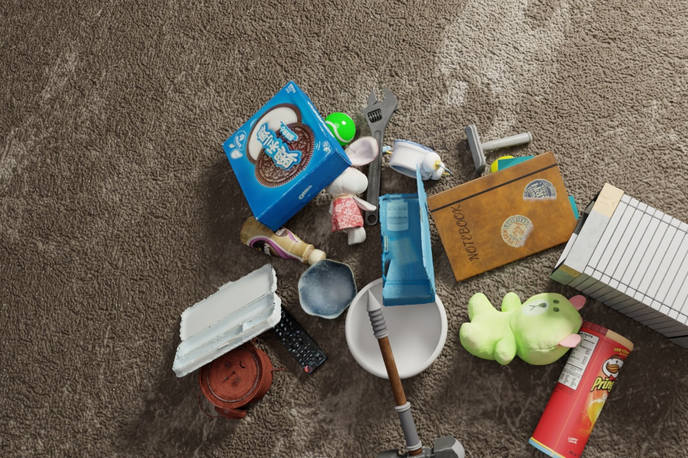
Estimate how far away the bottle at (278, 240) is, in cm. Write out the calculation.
Opposite edges: (241, 228), (325, 258)
Physical size ≈ 16.8 cm
Apparent size = √((325 - 241)² + (258 - 228)²) = 89 px
Focal length ≈ 580 px
Depth = focal length × physical size / apparent size = 580 × 16.8 / 89 = 109.5 cm
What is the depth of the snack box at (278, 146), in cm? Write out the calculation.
Opposite edges: (242, 191), (324, 120)
Physical size ≈ 20.5 cm
Apparent size = √((324 - 242)² + (191 - 120)²) = 108 px
Depth = focal length × physical size / apparent size = 580 × 20.5 / 108 = 110.1 cm
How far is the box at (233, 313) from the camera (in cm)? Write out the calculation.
Opposite edges: (174, 359), (280, 300)
Physical size ≈ 22.0 cm
Apparent size = √((280 - 174)² + (359 - 300)²) = 121 px
Depth = focal length × physical size / apparent size = 580 × 22.0 / 121 = 105.5 cm
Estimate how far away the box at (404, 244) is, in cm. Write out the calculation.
Opposite edges: (416, 168), (424, 303)
Physical size ≈ 23.1 cm
Apparent size = √((424 - 416)² + (303 - 168)²) = 135 px
Depth = focal length × physical size / apparent size = 580 × 23.1 / 135 = 99.2 cm
